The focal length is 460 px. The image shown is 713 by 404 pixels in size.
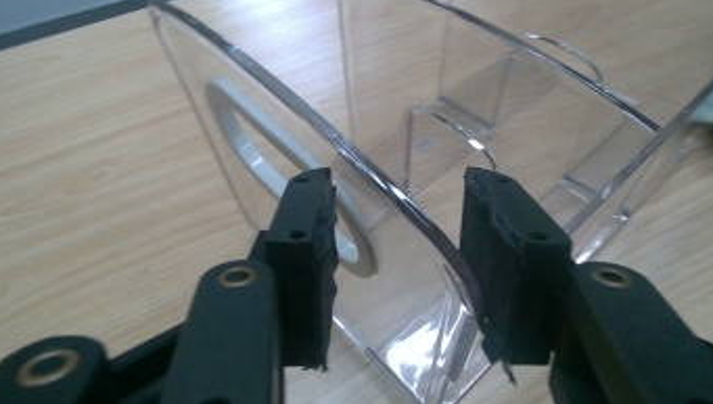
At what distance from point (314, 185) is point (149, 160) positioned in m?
0.245

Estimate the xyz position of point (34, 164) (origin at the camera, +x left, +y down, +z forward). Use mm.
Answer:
(219, -26, 314)

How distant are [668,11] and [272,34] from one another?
0.325 meters

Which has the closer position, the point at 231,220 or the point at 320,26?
the point at 231,220

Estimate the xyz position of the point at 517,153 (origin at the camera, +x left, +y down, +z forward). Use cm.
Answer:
(-10.1, -3.0, 28.2)

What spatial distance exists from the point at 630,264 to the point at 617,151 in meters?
0.078

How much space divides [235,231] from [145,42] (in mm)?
229

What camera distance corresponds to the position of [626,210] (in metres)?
0.250

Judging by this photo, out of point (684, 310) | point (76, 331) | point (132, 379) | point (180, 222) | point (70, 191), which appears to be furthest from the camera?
point (70, 191)

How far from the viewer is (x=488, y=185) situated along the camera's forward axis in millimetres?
99

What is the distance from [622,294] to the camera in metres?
0.069

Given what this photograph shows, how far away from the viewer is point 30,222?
0.283m

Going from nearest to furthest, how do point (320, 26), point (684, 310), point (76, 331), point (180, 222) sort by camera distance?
1. point (684, 310)
2. point (76, 331)
3. point (180, 222)
4. point (320, 26)

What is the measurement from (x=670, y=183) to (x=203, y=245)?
0.897 feet

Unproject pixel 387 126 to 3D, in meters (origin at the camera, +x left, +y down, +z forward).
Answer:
(-0.021, -0.050, 0.304)

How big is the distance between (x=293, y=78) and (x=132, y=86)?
4.99 inches

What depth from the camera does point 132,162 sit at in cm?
30.7

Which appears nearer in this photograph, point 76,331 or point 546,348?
point 546,348

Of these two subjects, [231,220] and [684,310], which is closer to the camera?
[684,310]

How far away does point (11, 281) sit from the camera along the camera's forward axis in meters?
0.258

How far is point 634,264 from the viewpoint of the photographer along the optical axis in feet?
0.754

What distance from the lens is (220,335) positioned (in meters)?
0.062

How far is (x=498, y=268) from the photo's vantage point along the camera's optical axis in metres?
0.087
